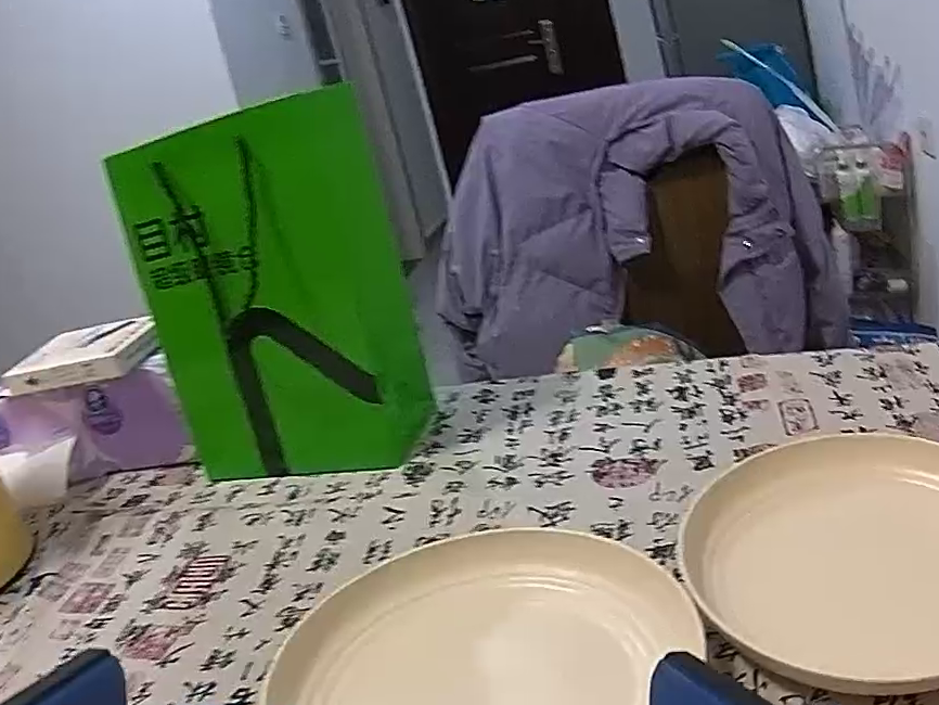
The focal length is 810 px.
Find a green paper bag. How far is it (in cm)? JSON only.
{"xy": [258, 234], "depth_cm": 54.5}
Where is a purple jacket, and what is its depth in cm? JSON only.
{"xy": [548, 215], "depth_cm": 114.2}
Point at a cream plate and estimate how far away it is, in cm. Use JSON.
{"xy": [861, 563], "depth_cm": 37.0}
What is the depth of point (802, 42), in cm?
239.0
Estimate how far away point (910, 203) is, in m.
1.634
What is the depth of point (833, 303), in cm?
108.1
